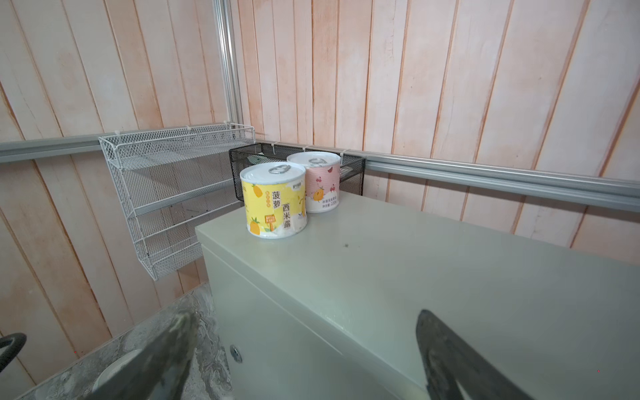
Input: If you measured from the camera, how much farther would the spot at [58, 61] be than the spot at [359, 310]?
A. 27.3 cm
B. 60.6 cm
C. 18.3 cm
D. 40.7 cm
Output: A.
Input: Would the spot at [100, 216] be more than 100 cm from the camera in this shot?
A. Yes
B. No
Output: B.
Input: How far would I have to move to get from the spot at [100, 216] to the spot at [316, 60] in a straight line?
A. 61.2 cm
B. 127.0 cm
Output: A.
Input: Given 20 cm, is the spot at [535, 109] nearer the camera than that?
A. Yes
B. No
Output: B.
